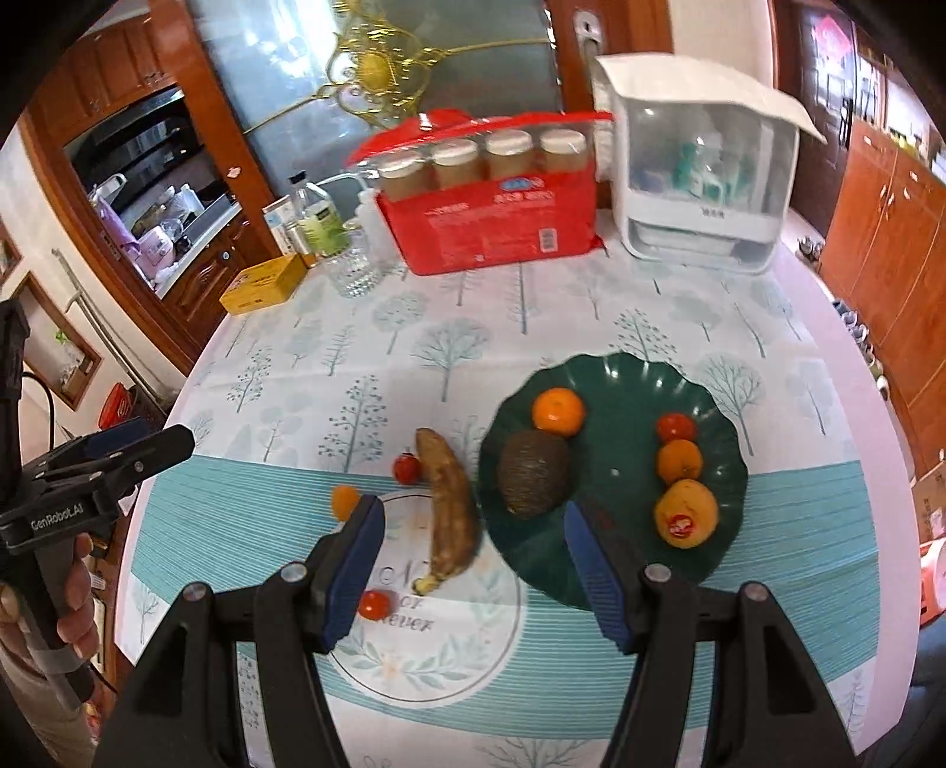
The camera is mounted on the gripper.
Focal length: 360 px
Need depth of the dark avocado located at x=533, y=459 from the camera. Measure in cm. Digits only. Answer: 26.8
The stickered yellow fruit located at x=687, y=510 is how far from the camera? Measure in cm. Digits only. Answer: 21.8
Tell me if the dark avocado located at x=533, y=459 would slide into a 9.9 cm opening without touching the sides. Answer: Yes.
